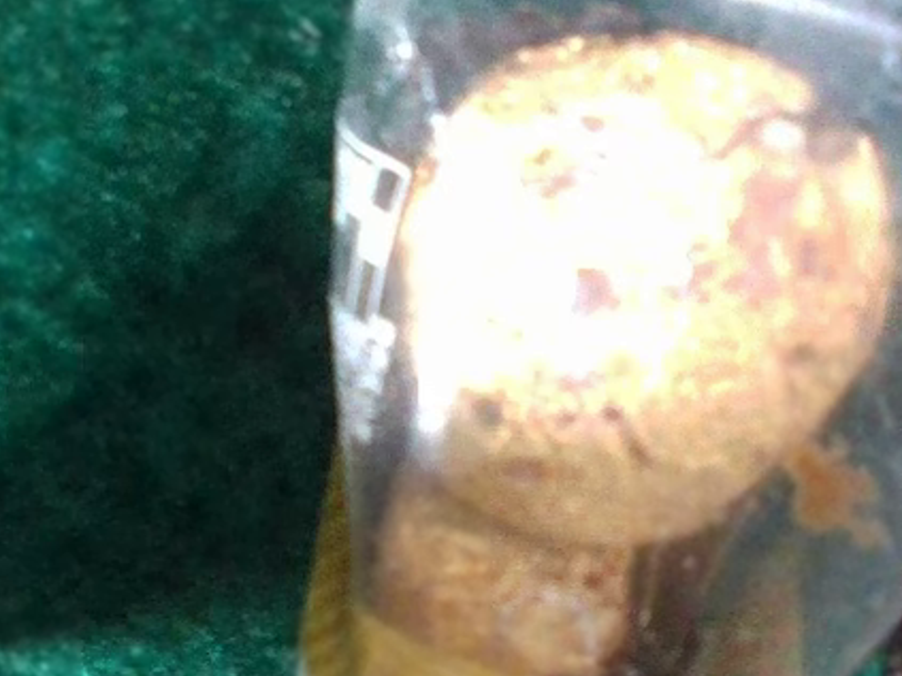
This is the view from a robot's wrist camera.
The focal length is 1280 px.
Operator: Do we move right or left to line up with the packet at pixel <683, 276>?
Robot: right
